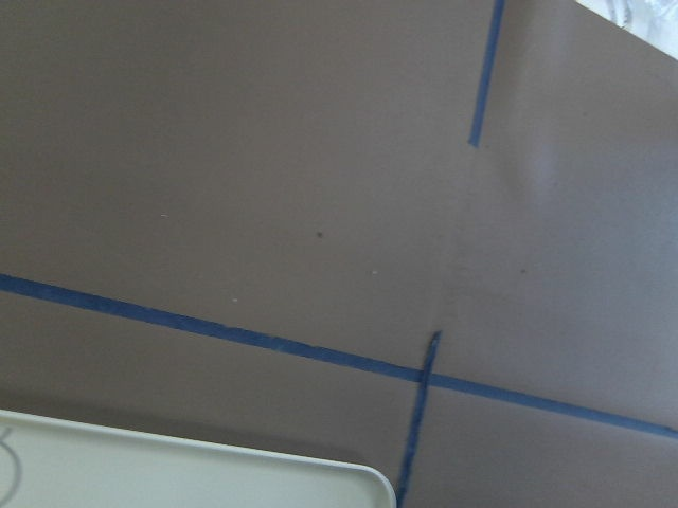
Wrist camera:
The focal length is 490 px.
i need the depth for the spot at [212, 262]
[A] 35 centimeters [B] 16 centimeters
A
i need the depth for the spot at [384, 23]
[A] 65 centimeters [B] 18 centimeters [C] 42 centimeters [D] 27 centimeters
C
i need the depth for the spot at [573, 441]
[A] 68 centimeters [B] 45 centimeters [C] 105 centimeters
B
i need the depth for the spot at [242, 487]
[A] 48 centimeters [B] 34 centimeters
B
i need the depth for the spot at [510, 357]
[A] 74 centimeters [B] 126 centimeters [C] 43 centimeters
C
